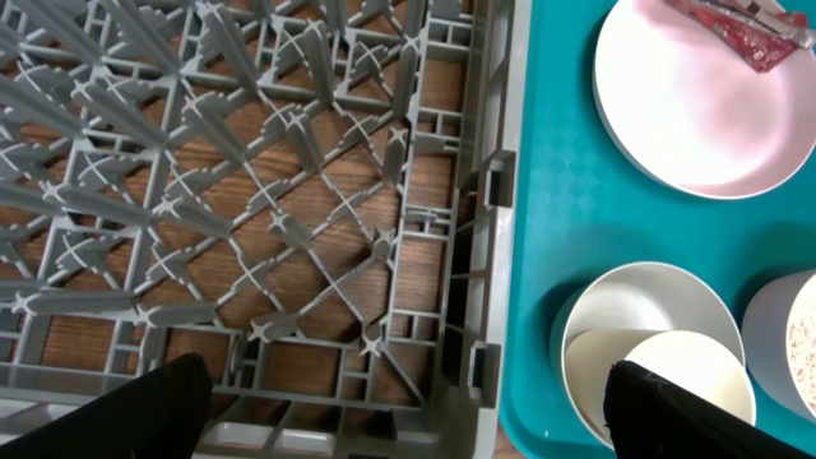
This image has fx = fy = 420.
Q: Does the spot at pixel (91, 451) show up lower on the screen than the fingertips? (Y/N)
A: Y
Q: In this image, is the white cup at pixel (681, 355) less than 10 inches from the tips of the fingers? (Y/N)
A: Y
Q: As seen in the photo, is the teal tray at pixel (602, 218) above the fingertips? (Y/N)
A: Y
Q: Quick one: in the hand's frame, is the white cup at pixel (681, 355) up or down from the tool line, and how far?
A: 7.8 centimetres down
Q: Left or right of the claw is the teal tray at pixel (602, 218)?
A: Right
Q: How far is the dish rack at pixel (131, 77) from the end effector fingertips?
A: 29.8 centimetres
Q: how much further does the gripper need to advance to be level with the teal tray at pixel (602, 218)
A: 21.4 centimetres
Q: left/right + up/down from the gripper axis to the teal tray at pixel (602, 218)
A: 14.6 centimetres right, then 5.7 centimetres down
